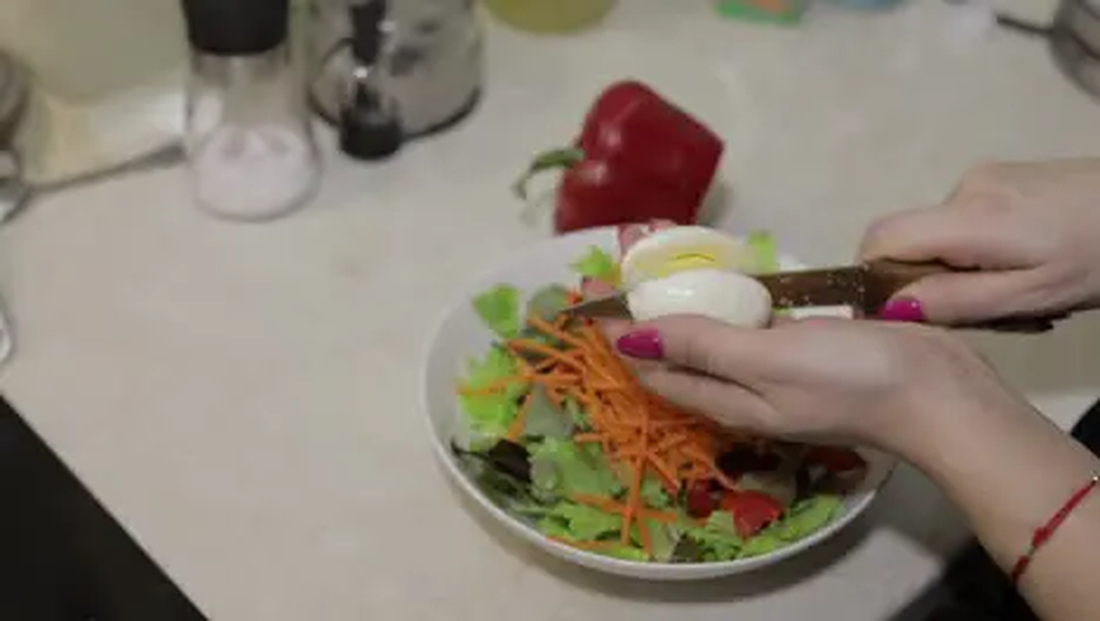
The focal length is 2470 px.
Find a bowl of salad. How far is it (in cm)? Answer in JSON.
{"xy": [616, 436], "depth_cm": 105.5}
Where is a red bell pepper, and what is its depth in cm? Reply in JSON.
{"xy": [633, 163], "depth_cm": 116.4}
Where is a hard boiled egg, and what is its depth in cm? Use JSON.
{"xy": [694, 278], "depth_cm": 102.1}
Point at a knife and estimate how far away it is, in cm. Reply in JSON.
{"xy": [830, 292], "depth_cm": 103.4}
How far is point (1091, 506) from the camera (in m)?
0.943
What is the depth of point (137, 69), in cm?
124.9
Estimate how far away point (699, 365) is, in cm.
98.9
